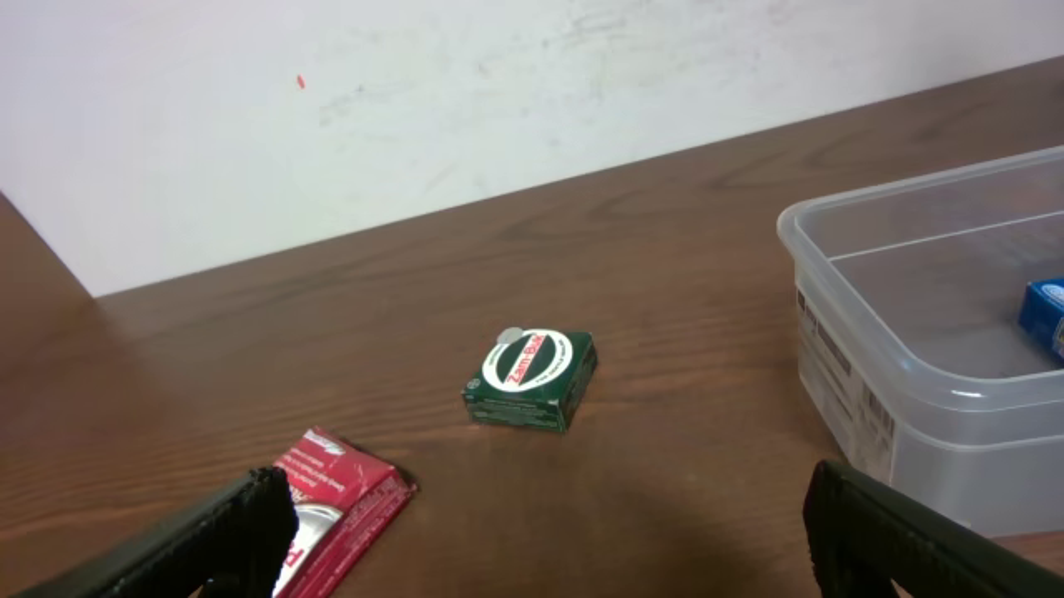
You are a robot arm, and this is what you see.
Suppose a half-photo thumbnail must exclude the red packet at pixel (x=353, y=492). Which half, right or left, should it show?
right
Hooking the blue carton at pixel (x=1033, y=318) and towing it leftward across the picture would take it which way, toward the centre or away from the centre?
toward the centre
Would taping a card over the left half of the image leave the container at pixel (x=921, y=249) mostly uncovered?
yes
